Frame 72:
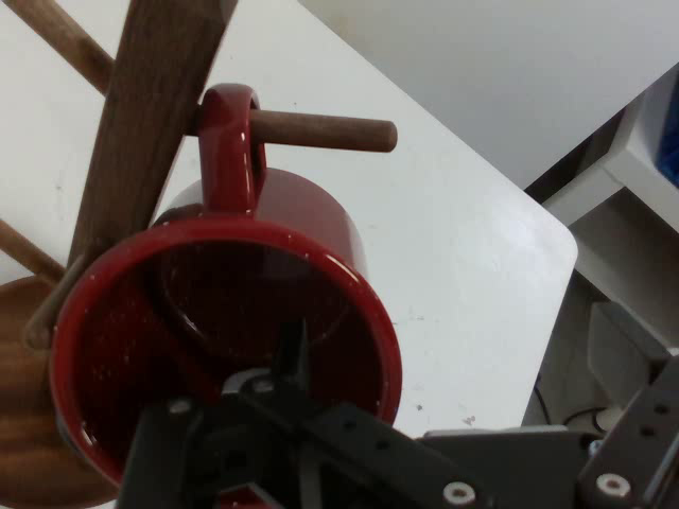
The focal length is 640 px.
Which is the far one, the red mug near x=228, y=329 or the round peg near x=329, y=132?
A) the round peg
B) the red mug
B
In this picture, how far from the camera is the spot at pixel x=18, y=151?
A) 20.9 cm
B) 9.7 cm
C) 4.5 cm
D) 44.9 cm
D
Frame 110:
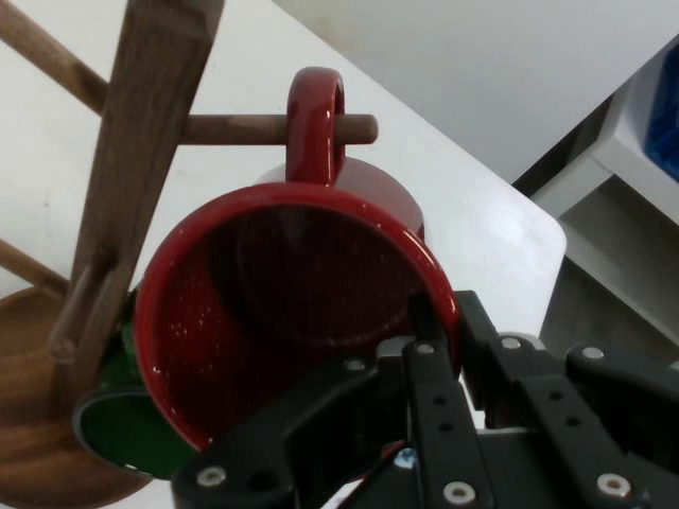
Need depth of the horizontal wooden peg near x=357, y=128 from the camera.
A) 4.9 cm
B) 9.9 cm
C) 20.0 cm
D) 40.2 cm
C
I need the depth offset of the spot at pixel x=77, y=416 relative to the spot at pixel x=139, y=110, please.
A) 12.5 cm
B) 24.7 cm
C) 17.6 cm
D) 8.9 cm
A
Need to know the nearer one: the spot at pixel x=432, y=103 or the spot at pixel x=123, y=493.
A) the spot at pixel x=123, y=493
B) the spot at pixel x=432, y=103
A
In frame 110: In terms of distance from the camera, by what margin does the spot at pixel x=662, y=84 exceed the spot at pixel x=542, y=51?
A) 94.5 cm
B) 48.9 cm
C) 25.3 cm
C
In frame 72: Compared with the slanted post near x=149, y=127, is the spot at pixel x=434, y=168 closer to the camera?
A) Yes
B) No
B
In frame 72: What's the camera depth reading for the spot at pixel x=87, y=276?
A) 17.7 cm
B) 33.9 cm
A
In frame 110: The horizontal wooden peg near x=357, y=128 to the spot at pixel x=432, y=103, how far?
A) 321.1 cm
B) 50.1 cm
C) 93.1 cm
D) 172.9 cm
C
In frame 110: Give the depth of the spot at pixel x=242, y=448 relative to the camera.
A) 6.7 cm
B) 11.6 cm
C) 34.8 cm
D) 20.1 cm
B
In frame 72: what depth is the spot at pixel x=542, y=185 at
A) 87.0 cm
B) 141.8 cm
B
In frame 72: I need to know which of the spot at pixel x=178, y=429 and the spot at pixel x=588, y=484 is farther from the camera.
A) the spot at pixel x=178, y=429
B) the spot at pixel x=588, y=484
A
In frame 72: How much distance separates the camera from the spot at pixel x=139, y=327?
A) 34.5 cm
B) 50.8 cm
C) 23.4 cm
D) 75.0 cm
C
